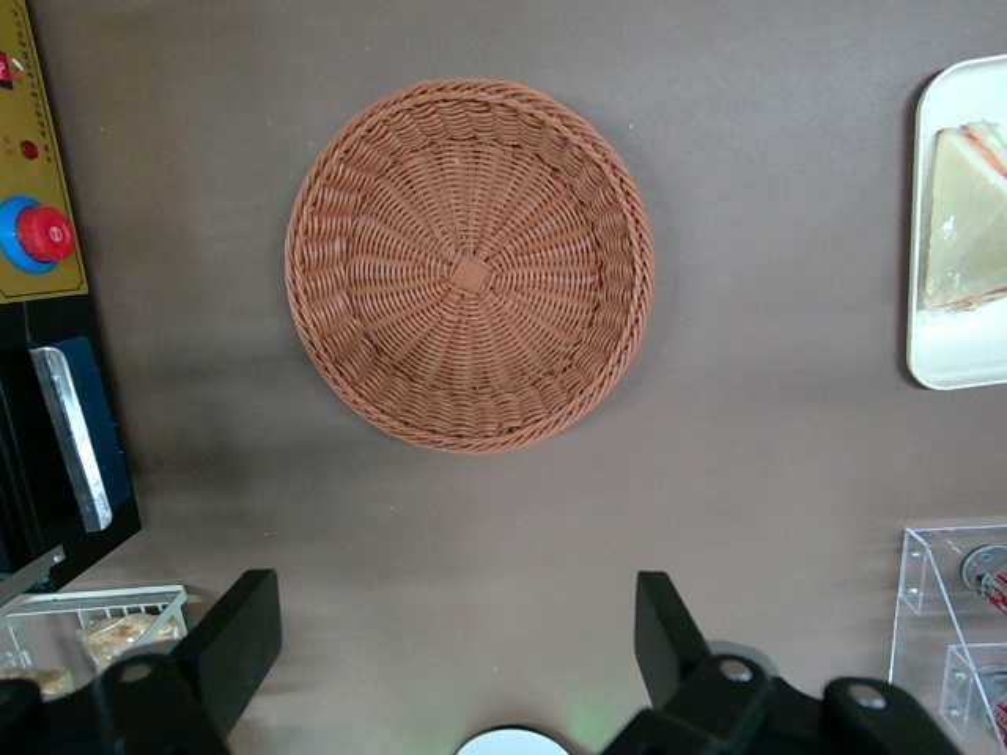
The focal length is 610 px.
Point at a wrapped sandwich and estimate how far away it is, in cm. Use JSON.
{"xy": [965, 216], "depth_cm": 50.2}
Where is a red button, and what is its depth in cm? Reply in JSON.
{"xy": [35, 235], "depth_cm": 46.2}
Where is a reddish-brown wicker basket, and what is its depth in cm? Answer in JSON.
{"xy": [469, 263], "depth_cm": 52.1}
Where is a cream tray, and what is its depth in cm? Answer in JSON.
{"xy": [955, 364], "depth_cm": 53.7}
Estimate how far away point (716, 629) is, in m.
0.629
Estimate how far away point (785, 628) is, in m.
0.625
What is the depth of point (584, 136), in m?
0.449
